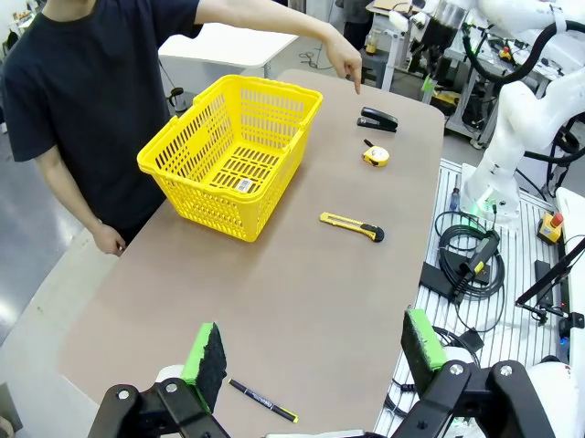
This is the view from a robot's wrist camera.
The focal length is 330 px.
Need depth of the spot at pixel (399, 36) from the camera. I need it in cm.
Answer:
Roughly 193.4 centimeters.
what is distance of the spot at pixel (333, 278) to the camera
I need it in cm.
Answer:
Roughly 63.6 centimeters.
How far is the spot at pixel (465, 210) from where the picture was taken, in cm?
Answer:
Roughly 93.0 centimeters.
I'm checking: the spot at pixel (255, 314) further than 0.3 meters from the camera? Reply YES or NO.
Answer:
YES.
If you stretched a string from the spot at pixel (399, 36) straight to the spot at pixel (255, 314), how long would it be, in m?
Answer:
Roughly 2.130 meters.
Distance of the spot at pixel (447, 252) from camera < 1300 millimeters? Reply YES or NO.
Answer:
YES.
